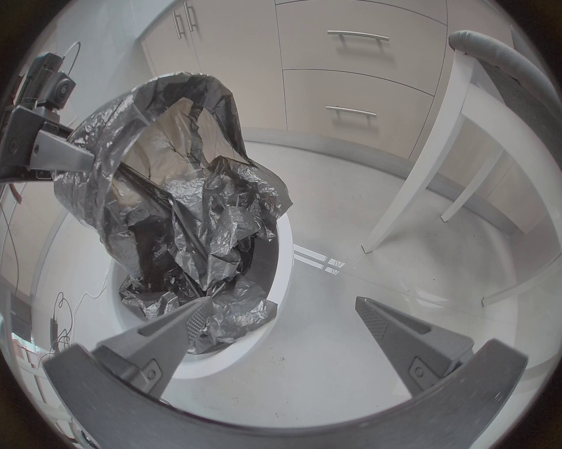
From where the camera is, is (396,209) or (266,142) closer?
(396,209)

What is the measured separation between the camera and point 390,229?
26.9cm

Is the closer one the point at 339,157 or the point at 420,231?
the point at 420,231

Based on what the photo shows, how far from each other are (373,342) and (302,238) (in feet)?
1.005

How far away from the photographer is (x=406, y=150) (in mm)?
380

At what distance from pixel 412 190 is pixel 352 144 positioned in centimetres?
38.5

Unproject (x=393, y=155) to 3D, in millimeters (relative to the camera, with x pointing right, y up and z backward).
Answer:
(394, 242, -428)

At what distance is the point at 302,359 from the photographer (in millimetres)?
245

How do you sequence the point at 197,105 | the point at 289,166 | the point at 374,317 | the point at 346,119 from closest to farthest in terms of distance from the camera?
1. the point at 374,317
2. the point at 197,105
3. the point at 346,119
4. the point at 289,166

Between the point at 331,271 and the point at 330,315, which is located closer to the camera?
the point at 330,315

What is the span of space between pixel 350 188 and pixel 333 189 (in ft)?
0.199

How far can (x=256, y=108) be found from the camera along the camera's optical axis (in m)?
0.504

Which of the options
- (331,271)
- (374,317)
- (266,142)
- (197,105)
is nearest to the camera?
(374,317)

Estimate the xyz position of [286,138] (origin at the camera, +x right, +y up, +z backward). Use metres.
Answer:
(0.023, 0.394, -0.643)

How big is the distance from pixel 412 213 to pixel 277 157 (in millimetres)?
568

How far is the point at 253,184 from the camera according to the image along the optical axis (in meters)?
0.136

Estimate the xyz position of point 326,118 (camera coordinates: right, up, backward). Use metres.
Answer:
(0.154, 0.356, -0.436)

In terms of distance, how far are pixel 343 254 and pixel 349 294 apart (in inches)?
3.97

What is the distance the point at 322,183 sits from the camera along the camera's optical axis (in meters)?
0.515

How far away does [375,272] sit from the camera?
0.332 m

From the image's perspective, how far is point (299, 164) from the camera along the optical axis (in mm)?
586

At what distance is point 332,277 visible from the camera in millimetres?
339

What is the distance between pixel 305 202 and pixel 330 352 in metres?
0.402
